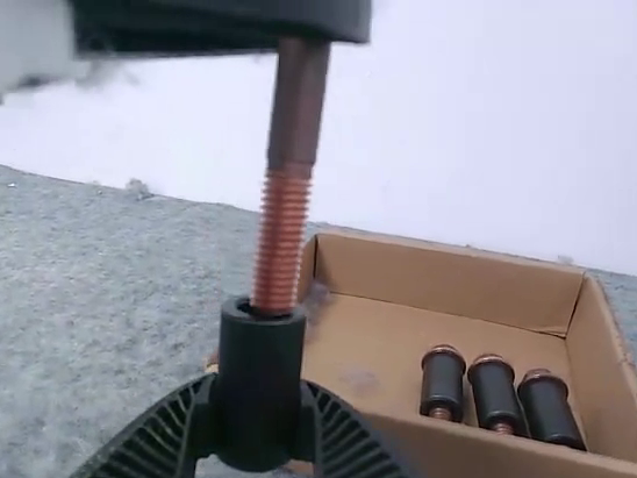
1. depth of the bolt
Measure in centimetres. Roughly is fine. Leave out the unit.
11
2. Can u tell how long the bolt is
Measure in centimetres. Roughly is fine. Leave out the unit.
5
3. Looking at this photo, what's the depth of the box? Measure in centimetres. Roughly is fine. Leave out the unit.
32
4. How far is the sleeve from where the picture was taken? Measure in centimetres. Roughly is fine. Leave out the unit.
11
